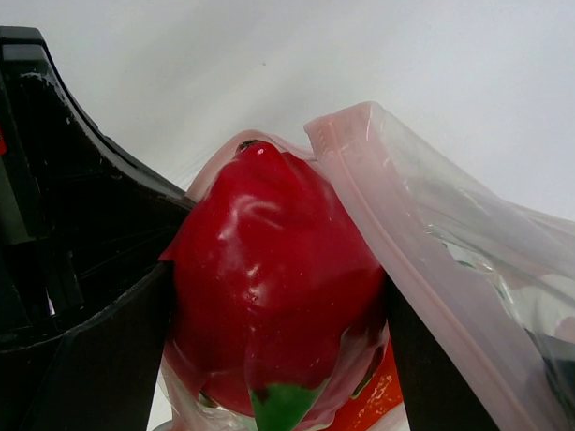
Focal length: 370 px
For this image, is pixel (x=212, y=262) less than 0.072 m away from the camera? no
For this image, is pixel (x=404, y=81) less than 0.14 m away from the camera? no
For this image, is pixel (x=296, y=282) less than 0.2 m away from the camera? yes
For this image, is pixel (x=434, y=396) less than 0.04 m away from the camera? no
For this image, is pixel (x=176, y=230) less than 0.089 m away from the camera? no
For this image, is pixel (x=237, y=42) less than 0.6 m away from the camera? yes
